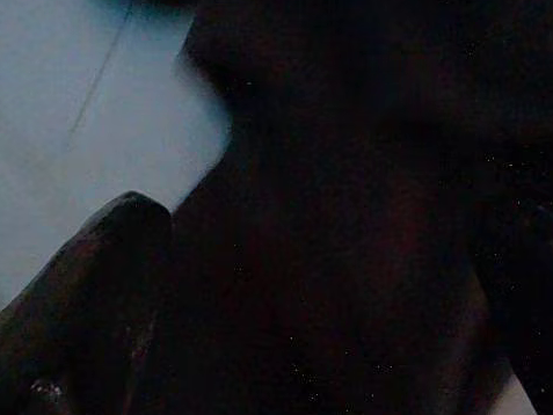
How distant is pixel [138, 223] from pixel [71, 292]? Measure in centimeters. 2.1cm
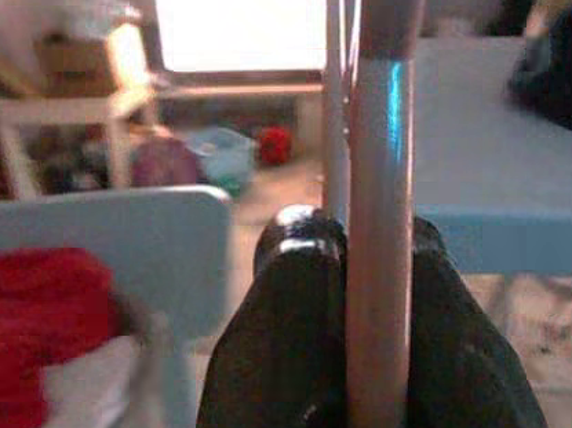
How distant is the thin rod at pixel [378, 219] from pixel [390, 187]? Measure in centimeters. 0.4cm
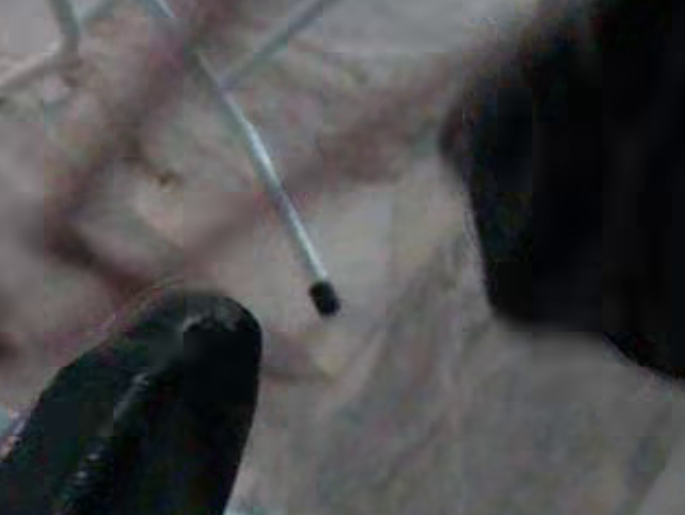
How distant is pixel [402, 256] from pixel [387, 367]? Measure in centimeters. 12.8cm
